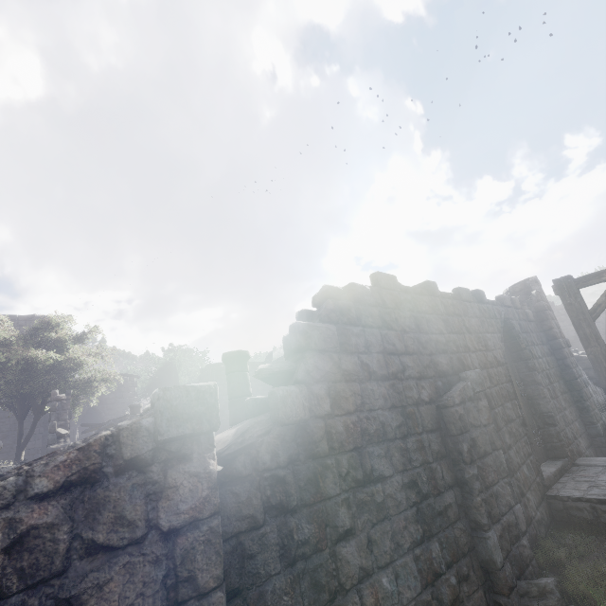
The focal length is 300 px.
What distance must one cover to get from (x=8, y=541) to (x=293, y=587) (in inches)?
89.5

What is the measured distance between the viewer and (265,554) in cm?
272

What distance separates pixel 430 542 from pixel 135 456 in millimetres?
3998

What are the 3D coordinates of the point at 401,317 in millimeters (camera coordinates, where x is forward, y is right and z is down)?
(5547, 1811, 269)

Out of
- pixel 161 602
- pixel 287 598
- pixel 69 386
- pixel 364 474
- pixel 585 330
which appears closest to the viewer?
pixel 161 602

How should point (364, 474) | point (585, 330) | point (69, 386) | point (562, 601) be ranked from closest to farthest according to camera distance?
point (364, 474) → point (562, 601) → point (585, 330) → point (69, 386)

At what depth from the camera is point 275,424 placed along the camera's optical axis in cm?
329

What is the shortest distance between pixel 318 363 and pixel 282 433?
3.32 feet

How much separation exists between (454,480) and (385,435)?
1693mm

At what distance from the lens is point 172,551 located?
2.06 meters

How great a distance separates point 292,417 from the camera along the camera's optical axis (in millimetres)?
3328

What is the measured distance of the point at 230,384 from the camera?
6309 mm

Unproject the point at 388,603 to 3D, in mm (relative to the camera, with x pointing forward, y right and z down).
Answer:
(3311, 936, 3285)

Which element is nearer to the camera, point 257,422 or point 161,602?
point 161,602

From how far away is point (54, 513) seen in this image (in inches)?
71.6

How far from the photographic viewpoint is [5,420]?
19.5 meters

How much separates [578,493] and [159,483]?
28.8ft

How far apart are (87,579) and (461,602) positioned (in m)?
4.60

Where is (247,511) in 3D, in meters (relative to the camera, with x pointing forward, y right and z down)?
(2.76, -0.50, 1.90)

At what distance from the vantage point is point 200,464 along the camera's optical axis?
236 centimetres

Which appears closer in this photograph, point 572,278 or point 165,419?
point 165,419

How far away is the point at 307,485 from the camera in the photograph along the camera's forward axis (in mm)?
3217

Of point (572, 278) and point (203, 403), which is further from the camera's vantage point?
point (572, 278)
